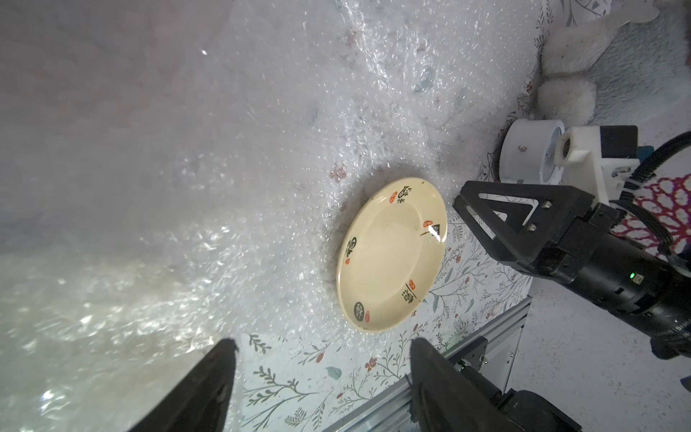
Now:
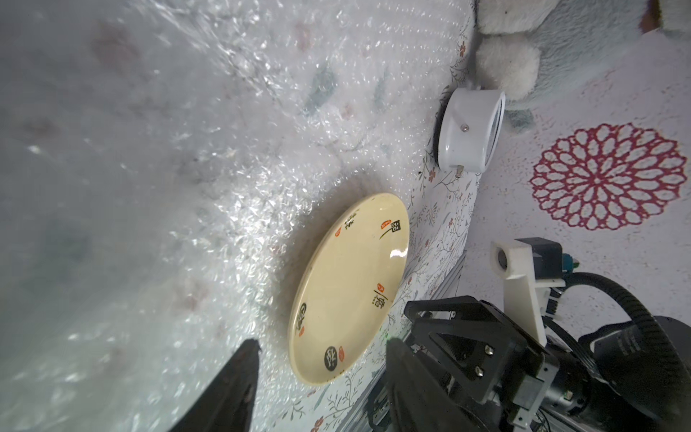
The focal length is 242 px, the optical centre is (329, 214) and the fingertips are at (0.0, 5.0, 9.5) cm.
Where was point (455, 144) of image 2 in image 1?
[515, 157]
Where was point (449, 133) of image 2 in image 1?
[509, 151]
